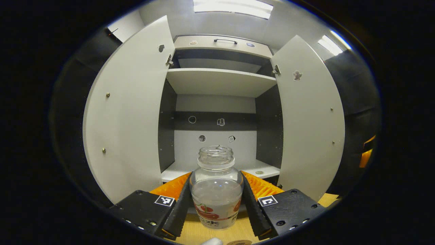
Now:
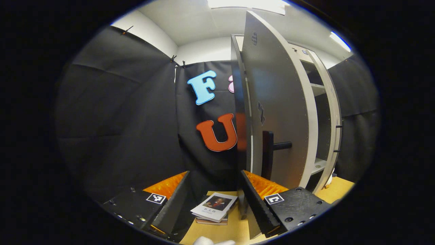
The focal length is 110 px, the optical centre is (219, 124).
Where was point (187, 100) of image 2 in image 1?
hidden
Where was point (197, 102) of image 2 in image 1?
hidden
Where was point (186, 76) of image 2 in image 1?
hidden
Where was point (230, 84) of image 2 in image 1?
hidden
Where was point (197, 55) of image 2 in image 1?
hidden
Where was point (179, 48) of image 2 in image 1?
hidden
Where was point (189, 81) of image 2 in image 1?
hidden
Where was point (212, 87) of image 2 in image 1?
hidden
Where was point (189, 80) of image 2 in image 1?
hidden
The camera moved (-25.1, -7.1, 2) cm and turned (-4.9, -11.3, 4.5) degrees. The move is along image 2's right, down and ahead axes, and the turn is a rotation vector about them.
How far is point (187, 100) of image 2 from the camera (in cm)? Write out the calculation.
Same point in image 1: hidden, so can't triangulate
Estimated depth ≈ 87.5 cm
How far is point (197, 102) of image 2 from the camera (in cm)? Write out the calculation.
Same point in image 1: hidden, so can't triangulate
Estimated depth ≈ 87.5 cm
